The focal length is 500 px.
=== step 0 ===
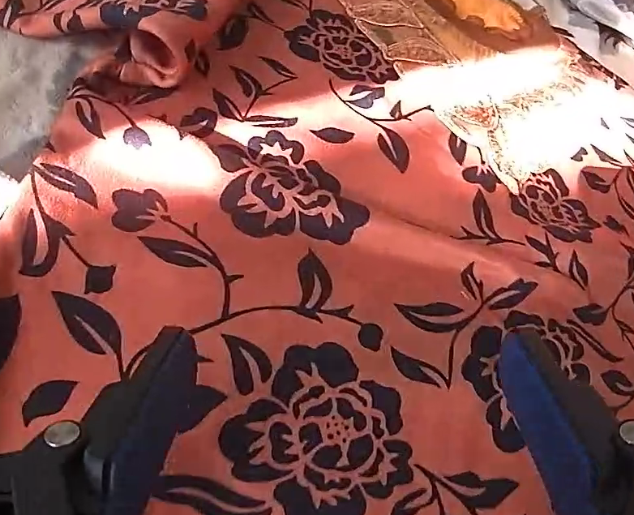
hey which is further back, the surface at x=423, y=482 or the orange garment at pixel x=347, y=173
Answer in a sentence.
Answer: For the surface at x=423, y=482 versus the orange garment at pixel x=347, y=173, the deeper object is the orange garment at pixel x=347, y=173.
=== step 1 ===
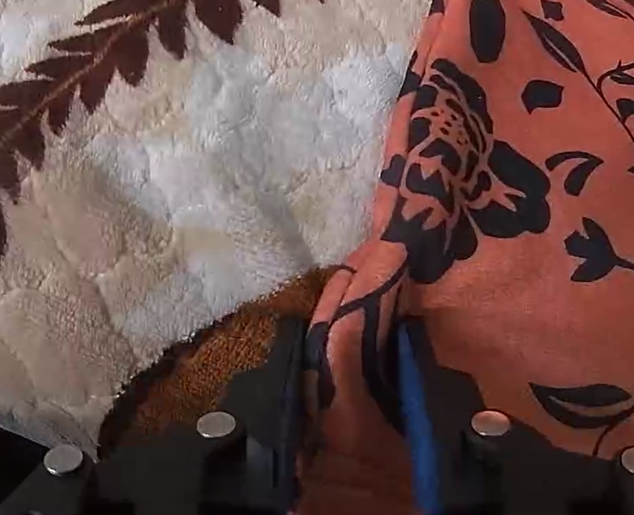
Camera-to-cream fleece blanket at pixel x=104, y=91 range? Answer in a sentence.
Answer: The estimated depth of the cream fleece blanket at pixel x=104, y=91 from the camera is 12.8 cm.
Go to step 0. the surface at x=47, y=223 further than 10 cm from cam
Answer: Yes
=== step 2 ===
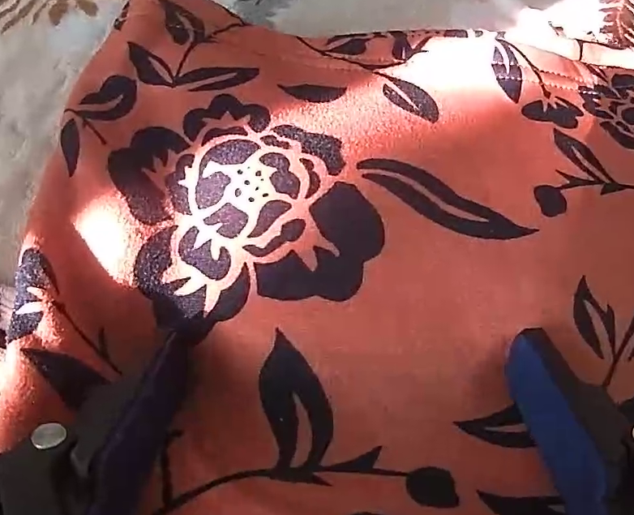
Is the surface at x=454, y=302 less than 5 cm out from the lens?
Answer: No
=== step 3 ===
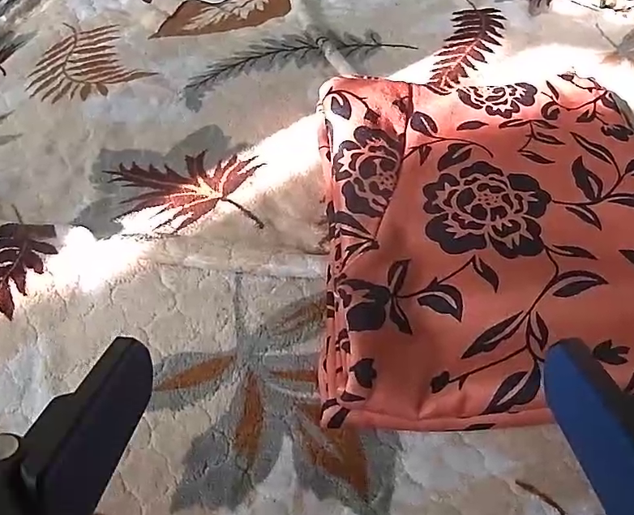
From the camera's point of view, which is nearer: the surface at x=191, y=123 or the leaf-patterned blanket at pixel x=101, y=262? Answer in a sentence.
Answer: Between the surface at x=191, y=123 and the leaf-patterned blanket at pixel x=101, y=262, the one that comes first in depth is the leaf-patterned blanket at pixel x=101, y=262.
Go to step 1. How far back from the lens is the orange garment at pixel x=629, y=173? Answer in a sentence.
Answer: Along the camera's viewing axis, the orange garment at pixel x=629, y=173 is 14.7 cm out.
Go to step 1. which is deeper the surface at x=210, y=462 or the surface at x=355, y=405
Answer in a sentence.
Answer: When the surface at x=210, y=462 and the surface at x=355, y=405 are compared by camera distance, the farther is the surface at x=355, y=405.
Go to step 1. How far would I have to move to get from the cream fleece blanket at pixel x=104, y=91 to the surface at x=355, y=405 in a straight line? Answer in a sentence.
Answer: The real-world distance between the cream fleece blanket at pixel x=104, y=91 and the surface at x=355, y=405 is approximately 10.9 cm.
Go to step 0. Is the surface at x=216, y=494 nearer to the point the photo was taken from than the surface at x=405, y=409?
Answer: Yes
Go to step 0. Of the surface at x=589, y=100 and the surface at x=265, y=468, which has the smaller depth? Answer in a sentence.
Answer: Weighing the surface at x=589, y=100 against the surface at x=265, y=468 for camera distance, the nearer is the surface at x=265, y=468.
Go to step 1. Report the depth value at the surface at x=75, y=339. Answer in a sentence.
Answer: The surface at x=75, y=339 sits 11.5 cm from the camera.
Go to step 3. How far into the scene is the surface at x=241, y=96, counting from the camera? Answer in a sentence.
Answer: The surface at x=241, y=96 lies at roughly 41.4 cm from the camera.
